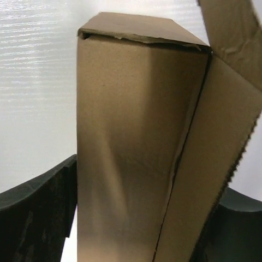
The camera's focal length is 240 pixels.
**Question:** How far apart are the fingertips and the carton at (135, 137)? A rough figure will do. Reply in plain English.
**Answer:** About 0.05 metres straight-line.

